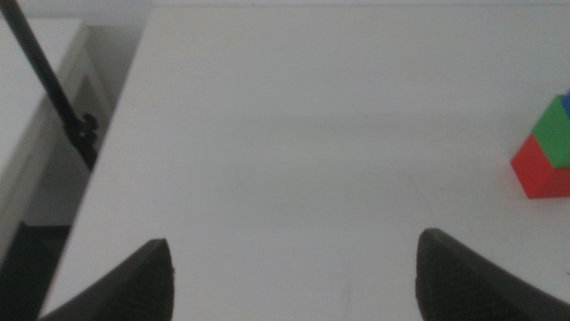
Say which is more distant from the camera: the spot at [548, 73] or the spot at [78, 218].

spot at [548, 73]

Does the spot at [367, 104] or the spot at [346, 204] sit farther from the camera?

spot at [367, 104]

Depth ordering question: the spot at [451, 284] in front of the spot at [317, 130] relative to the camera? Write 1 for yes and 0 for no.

1

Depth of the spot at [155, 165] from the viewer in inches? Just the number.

17.9

